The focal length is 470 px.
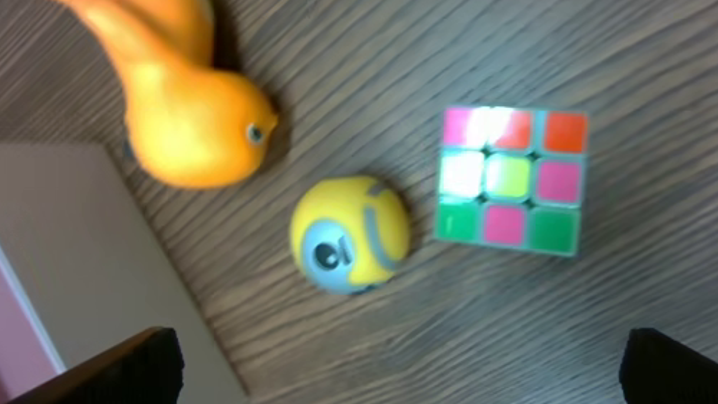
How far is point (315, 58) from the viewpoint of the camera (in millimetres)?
260

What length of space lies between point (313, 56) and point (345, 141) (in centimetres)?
5.1

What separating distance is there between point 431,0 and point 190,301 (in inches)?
9.07

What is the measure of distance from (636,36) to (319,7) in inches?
6.40

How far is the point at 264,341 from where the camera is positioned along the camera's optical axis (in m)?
0.292

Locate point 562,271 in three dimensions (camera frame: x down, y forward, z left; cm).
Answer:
(3.4, 22.6, -10.1)

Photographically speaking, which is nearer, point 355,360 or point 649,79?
point 649,79

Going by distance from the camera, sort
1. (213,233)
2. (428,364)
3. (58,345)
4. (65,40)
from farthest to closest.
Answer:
(65,40) > (213,233) > (428,364) > (58,345)

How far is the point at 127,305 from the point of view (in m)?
0.265

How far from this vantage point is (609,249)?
21.7 cm

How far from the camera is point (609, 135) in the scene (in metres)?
0.212

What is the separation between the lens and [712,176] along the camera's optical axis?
0.198 meters

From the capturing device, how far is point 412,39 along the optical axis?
240 mm

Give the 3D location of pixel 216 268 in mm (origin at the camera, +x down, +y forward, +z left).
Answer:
(41, 299, 88)

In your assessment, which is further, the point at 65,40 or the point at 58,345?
the point at 65,40

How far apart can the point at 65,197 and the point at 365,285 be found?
0.184 meters

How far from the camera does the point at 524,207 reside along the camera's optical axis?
0.579ft

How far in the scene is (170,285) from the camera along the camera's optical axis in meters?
0.298

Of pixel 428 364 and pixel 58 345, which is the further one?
pixel 428 364

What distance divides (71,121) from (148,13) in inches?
5.58

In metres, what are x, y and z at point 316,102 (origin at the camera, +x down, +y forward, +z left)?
(-0.056, 0.263, 0.023)

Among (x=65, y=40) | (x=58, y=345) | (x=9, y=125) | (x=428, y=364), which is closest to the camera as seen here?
(x=58, y=345)

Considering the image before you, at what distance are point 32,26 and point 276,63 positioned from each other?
0.192m
